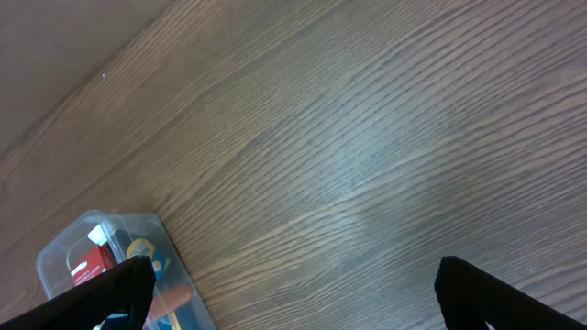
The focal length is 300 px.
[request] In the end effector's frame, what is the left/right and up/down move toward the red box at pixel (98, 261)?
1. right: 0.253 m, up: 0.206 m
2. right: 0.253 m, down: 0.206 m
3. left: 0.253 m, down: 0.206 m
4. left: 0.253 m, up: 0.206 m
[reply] 3
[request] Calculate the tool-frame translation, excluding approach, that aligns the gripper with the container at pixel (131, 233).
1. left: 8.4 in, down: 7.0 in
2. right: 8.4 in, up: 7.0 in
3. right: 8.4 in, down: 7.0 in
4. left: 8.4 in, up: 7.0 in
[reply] 1
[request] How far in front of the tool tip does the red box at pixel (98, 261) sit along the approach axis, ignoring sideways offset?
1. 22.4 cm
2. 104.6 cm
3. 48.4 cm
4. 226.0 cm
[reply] 1
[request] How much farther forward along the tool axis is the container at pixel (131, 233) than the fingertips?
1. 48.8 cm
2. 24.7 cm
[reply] 2
